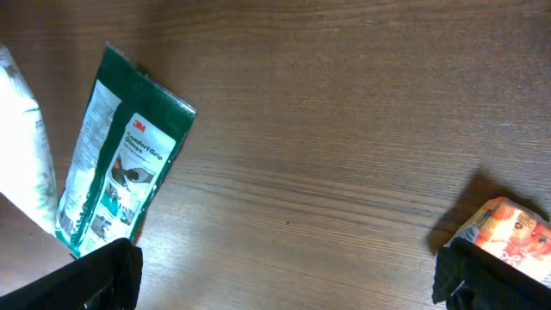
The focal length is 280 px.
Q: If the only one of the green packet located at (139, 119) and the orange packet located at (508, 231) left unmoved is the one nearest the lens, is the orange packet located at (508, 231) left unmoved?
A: yes
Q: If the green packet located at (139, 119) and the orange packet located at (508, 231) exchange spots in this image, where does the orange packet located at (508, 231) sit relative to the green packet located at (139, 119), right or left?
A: left
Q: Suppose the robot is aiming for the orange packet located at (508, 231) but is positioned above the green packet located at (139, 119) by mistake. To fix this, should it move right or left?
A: right
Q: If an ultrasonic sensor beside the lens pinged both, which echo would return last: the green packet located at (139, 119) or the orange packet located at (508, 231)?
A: the green packet
